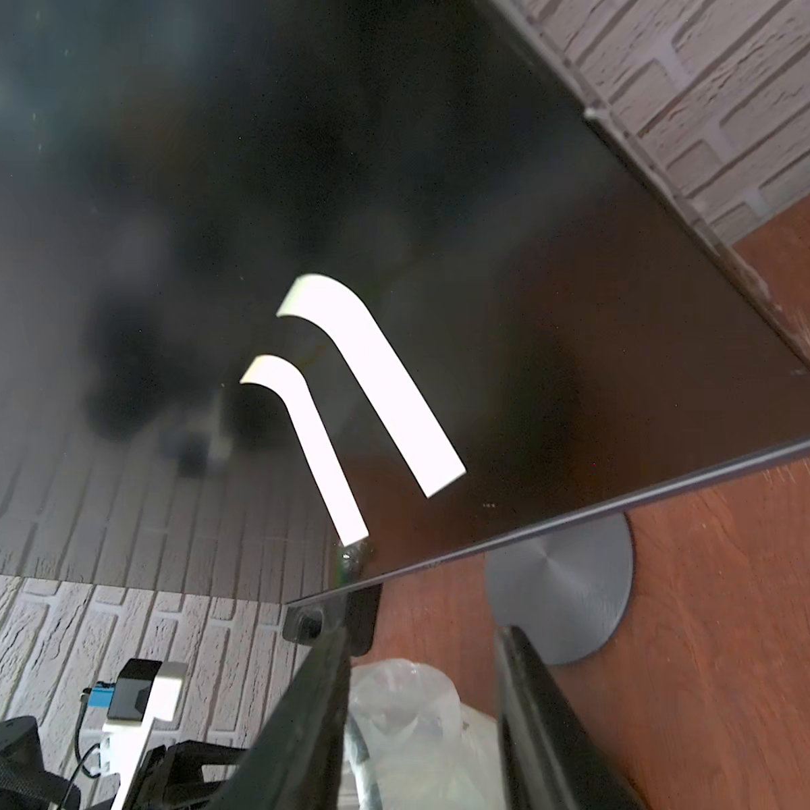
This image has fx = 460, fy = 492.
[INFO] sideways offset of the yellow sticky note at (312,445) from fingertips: Left 4.2 cm.
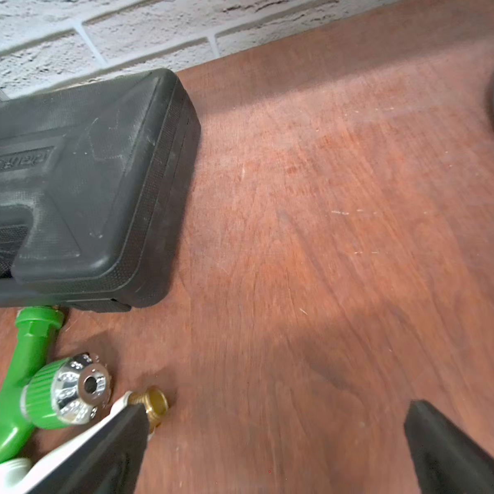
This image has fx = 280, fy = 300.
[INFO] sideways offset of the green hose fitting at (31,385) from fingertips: Left 14.1 cm.
